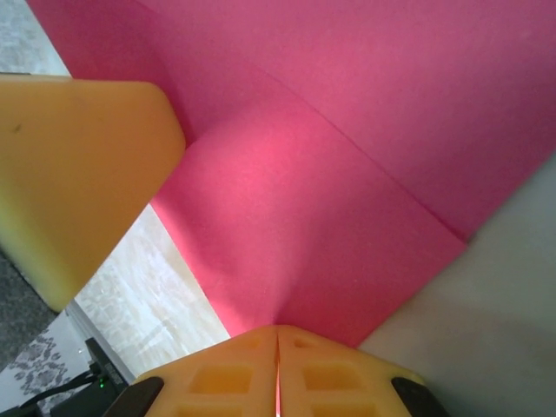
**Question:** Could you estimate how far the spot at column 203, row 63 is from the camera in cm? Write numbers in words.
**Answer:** Eight centimetres

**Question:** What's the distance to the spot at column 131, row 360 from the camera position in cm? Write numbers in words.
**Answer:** Twenty-eight centimetres

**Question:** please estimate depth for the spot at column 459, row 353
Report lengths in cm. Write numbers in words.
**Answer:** Six centimetres

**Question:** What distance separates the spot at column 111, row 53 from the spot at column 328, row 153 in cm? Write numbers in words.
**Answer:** Six centimetres

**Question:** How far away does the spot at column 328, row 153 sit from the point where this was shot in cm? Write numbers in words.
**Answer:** Six centimetres

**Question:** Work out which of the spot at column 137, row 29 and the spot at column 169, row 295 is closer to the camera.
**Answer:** The spot at column 137, row 29

